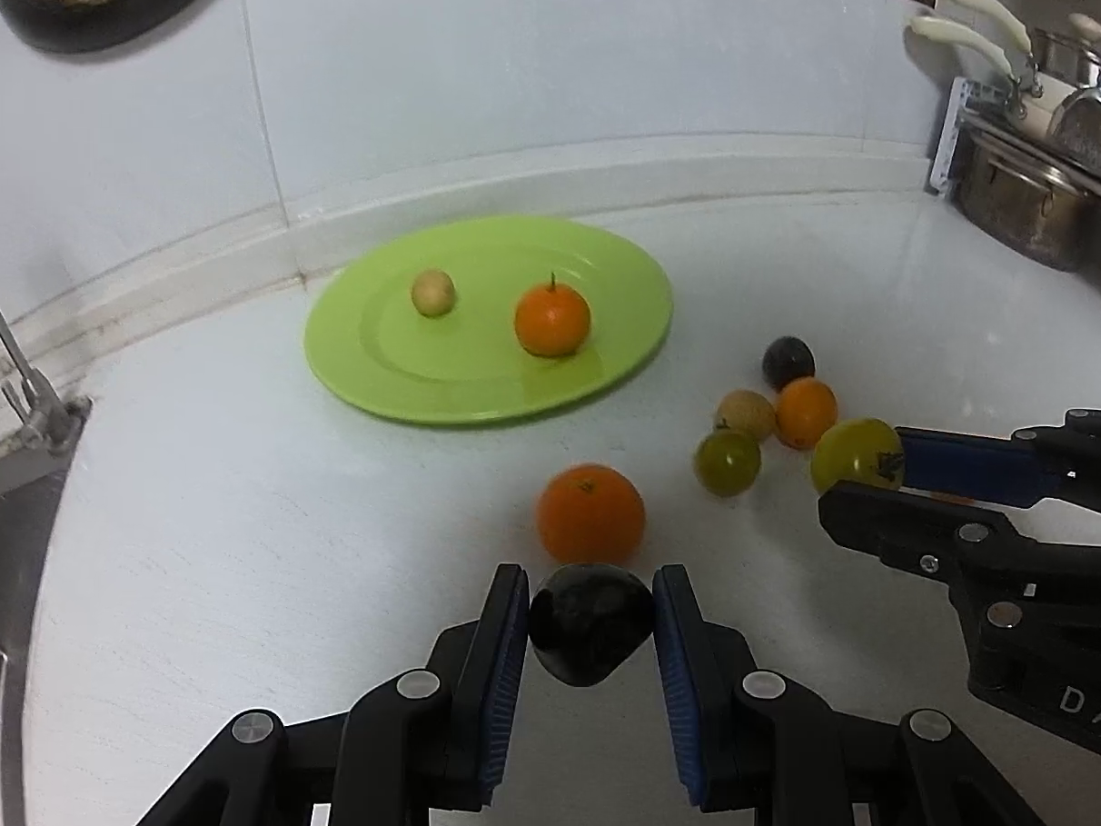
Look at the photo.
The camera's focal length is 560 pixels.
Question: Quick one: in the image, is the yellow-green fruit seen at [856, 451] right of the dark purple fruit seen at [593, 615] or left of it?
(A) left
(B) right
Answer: B

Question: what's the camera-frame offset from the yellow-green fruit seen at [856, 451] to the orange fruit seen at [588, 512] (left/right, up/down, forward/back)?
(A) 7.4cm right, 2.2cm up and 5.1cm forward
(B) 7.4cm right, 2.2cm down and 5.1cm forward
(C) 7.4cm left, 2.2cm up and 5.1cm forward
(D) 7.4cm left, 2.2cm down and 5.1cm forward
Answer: D

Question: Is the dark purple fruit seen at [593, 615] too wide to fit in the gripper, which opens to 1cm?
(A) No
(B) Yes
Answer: B

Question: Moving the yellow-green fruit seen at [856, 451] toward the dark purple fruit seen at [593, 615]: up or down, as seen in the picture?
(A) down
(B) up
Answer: A

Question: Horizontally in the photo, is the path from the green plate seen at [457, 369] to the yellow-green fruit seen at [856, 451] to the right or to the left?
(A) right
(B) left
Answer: A

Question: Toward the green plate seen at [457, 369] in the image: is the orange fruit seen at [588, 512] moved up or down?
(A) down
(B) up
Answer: B

